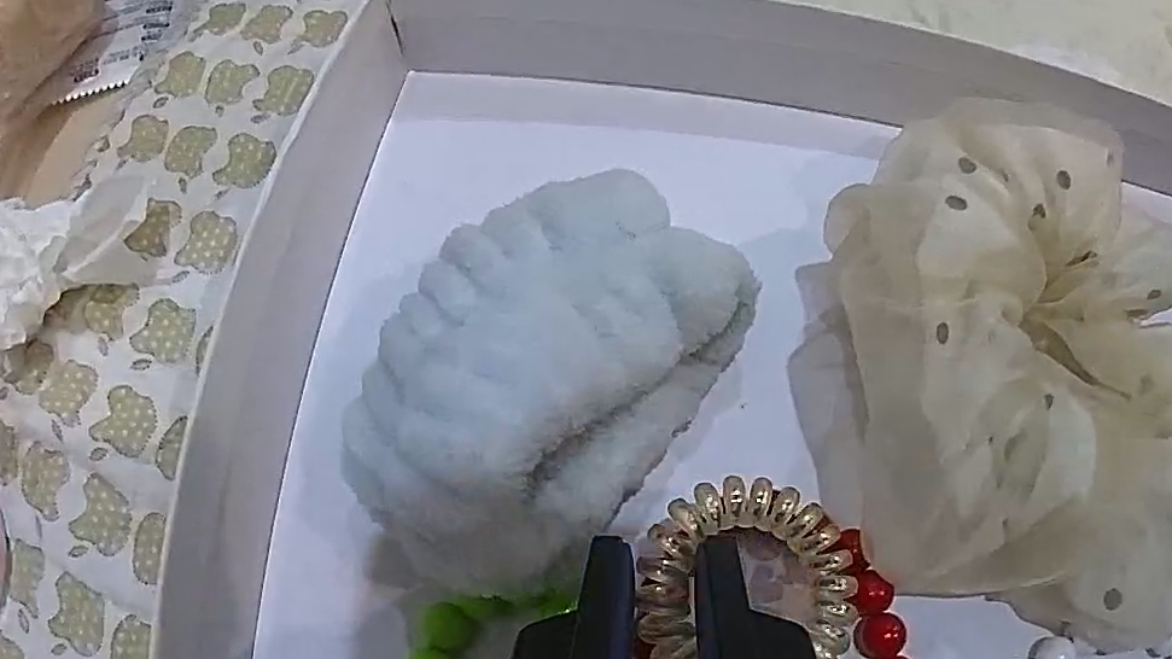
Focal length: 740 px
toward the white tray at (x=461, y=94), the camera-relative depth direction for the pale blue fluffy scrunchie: farther
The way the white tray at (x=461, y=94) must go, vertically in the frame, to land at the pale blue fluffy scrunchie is down.
